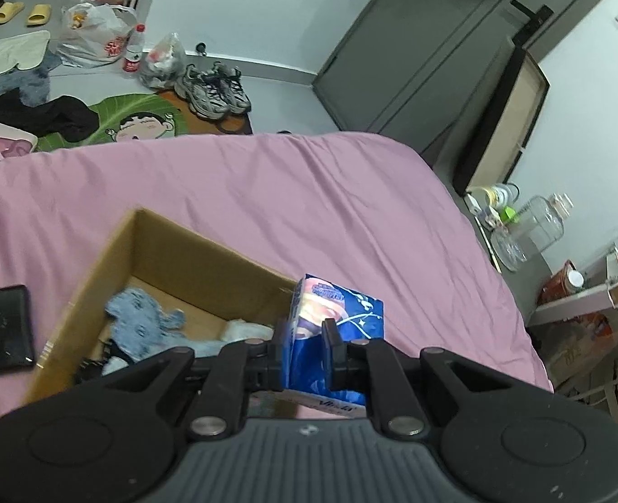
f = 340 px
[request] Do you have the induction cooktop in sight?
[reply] no
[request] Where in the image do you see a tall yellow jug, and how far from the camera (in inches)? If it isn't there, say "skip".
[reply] skip
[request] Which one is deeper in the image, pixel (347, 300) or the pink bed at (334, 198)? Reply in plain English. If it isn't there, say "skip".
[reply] Between the pink bed at (334, 198) and pixel (347, 300), the greater distance from the camera belongs to the pink bed at (334, 198).
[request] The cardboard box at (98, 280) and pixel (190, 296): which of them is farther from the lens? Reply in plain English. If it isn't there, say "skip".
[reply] Of the cardboard box at (98, 280) and pixel (190, 296), the one with the larger depth is pixel (190, 296).
